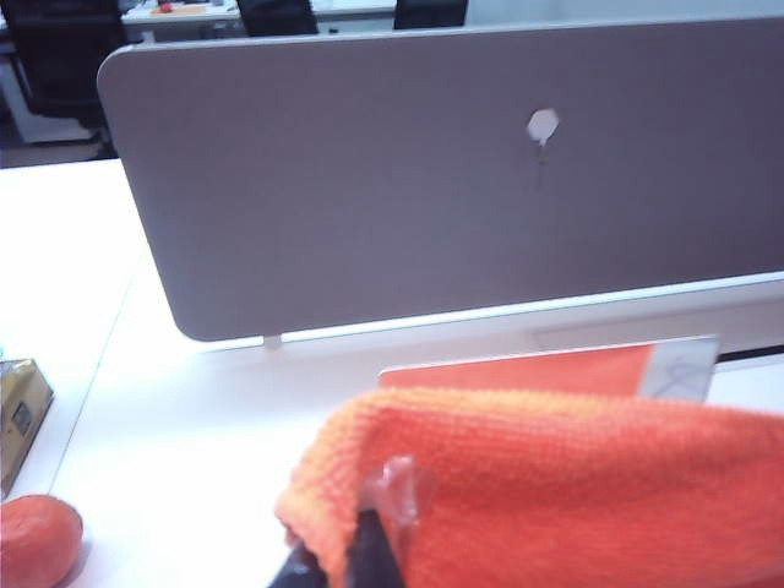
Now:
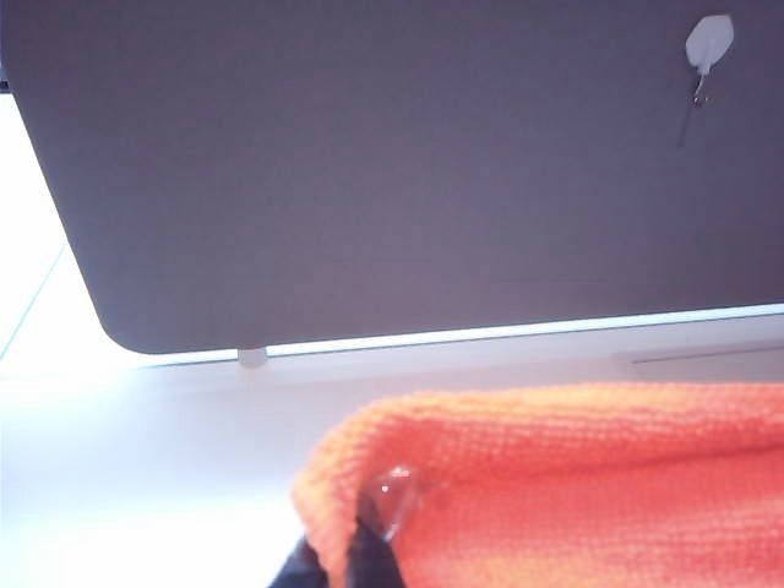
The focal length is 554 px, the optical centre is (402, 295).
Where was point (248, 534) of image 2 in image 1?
[278, 439]
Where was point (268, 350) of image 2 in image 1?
[284, 337]
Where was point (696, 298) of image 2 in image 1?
[577, 286]
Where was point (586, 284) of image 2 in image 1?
[496, 280]
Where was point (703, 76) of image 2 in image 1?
[543, 146]
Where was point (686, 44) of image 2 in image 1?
[529, 128]
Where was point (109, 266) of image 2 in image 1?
[184, 282]
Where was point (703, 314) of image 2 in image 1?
[590, 298]
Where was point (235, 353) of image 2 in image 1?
[262, 340]
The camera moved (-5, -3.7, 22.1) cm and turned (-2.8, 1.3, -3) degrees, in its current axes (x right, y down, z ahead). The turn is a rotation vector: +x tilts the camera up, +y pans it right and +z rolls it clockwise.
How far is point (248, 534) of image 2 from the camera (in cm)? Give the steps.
Match in image 1: (278, 439)
Lens distortion: small
Corrected for the turn = (278, 439) rotated by (2.8, -1.3, 3) degrees = (260, 404)
Parallax in y = 404 - 534 = -130 px
Pixels from centre = 404 - 295 = 109 px
Depth = (focal length * move down - pixels from centre * move ahead) / parallax = (554 * (-3.7) - 109 * 22.1) / (-130) = (-2049.8 - 2408.9) / (-130) = -4458.7 / (-130) = 34.3 cm
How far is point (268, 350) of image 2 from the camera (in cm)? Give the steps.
Match in image 1: (284, 337)
Lens distortion: small
Corrected for the turn = (284, 337) rotated by (2.8, -1.3, 3) degrees = (270, 303)
Parallax in y = 303 - 350 = -47 px
Pixels from centre = 303 - 295 = 8 px
Depth = (focal length * move down - pixels from centre * move ahead) / parallax = (554 * (-3.7) - 8 * 22.1) / (-47) = (-2049.8 - 176.8) / (-47) = -2226.6 / (-47) = 47.4 cm
